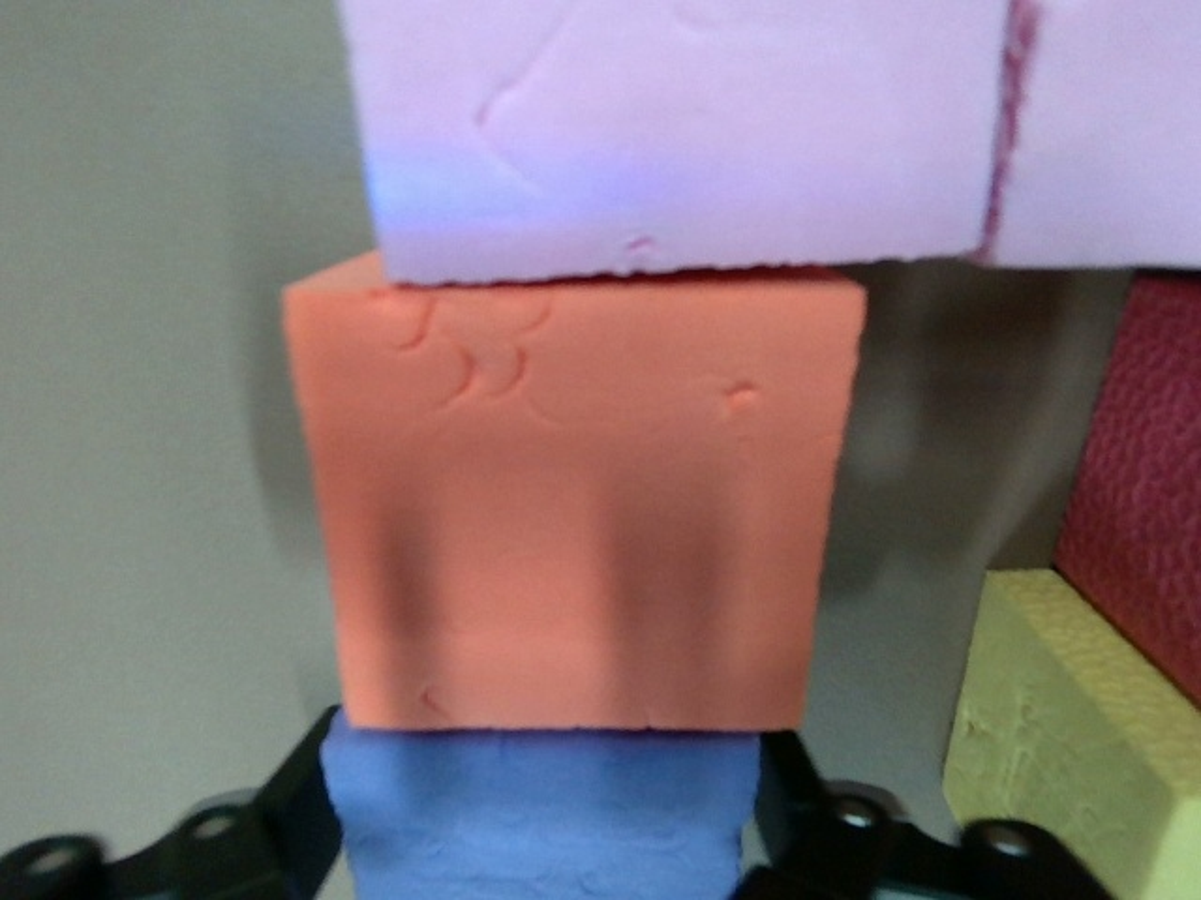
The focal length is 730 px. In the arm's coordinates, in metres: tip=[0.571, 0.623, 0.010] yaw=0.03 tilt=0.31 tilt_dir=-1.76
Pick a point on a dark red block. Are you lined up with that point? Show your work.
Dark red block: at (1145, 479)
Where the gripper would land: (561, 687)
Gap right in the image ~ 0.106 m
Gap up in the image ~ 0.065 m
Image right, in the arm's axes = (cos(yaw), sin(yaw)) = (cos(0.03), sin(0.03)) = (1.000, 0.030)
Image up, in the arm's axes = (-sin(yaw), cos(yaw)) = (-0.030, 1.000)
Move = gap right * image right + gap up * image up = 0.106 * (1.000, 0.030) + 0.065 * (-0.030, 1.000) = (0.104, 0.068) m
Target = tip + move = (0.571, 0.623) + (0.104, 0.068) = (0.675, 0.691) m
Distance to move = sqrt(0.104**2 + 0.068**2) = 0.124 m
Lined up (within 0.02 m)? 0.124 >= 0.02, so no
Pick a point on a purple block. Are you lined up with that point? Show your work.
Purple block: at (545, 825)
Where the gripper would land: (561, 687)
Gap right in the image ~ 0.005 m, ignoring height (the point only appears left of the landing spot because of the viewpoint)
Gap up in the image ~ 0.024 m, ignoring height (the point only appears below the landing spot because of the viewpoint)
Image right, in the arm's axes = (cos(yaw), sin(yaw)) = (cos(0.03), sin(0.03)) = (1.000, 0.030)
Image up, in the arm's axes = (-sin(yaw), cos(yaw)) = (-0.030, 1.000)
Move = gap right * image right + gap up * image up = 0.005 * (1.000, 0.030) + 0.024 * (-0.030, 1.000) = (0.004, 0.024) m
Target = tip + move = (0.571, 0.623) + (0.004, 0.024) = (0.575, 0.647) m
Distance to move = sqrt(0.004**2 + 0.024**2) = 0.024 m
Lined up (within 0.02 m)? 0.024 >= 0.02, so no
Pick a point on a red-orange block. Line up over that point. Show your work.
Red-orange block: at (573, 499)
Where the gripper would land: (561, 687)
Gap right in the image ~ 0.010 m
Gap up in the image ~ 0.082 m
Image right, in the arm's axes = (cos(yaw), sin(yaw)) = (cos(0.03), sin(0.03)) = (1.000, 0.030)
Image up, in the arm's axes = (-sin(yaw), cos(yaw)) = (-0.030, 1.000)
Move = gap right * image right + gap up * image up = 0.010 * (1.000, 0.030) + 0.082 * (-0.030, 1.000) = (0.008, 0.082) m
Target = tip + move = (0.571, 0.623) + (0.008, 0.082) = (0.579, 0.705) m
Distance to move = sqrt(0.008**2 + 0.082**2) = 0.082 m
Lined up before moving (within 0.02 m)? 0.082 >= 0.02, so no
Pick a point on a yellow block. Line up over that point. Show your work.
Yellow block: at (1070, 741)
Where the gripper would land: (561, 687)
Gap right in the image ~ 0.094 m
Gap up in the image ~ 0.024 m, ignoring height (the point only appears below the landing spot because of the viewpoint)
Image right, in the arm's axes = (cos(yaw), sin(yaw)) = (cos(0.03), sin(0.03)) = (1.000, 0.030)
Image up, in the arm's axes = (-sin(yaw), cos(yaw)) = (-0.030, 1.000)
Move = gap right * image right + gap up * image up = 0.094 * (1.000, 0.030) + 0.024 * (-0.030, 1.000) = (0.093, 0.027) m
Target = tip + move = (0.571, 0.623) + (0.093, 0.027) = (0.664, 0.650) m
Distance to move = sqrt(0.093**2 + 0.027**2) = 0.097 m
Lined up before moving (within 0.02 m)? 0.097 >= 0.02, so no
